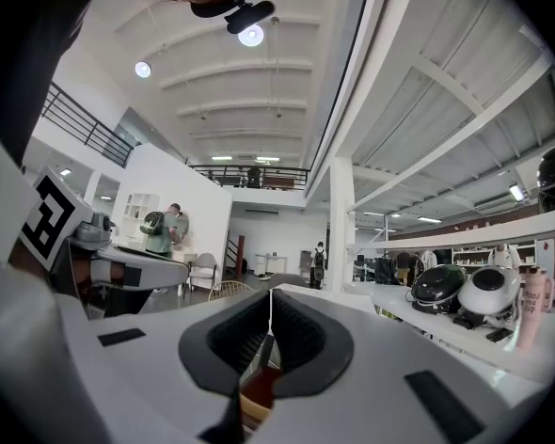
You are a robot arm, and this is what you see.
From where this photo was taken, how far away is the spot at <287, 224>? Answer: The spot at <287, 224> sits about 4999 millimetres away.
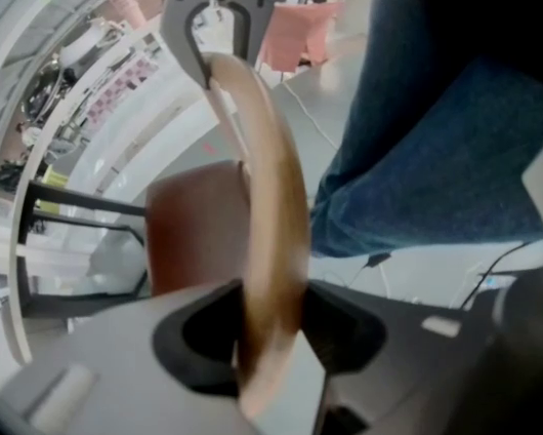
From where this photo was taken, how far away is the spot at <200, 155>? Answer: The spot at <200, 155> sits about 889 millimetres away.
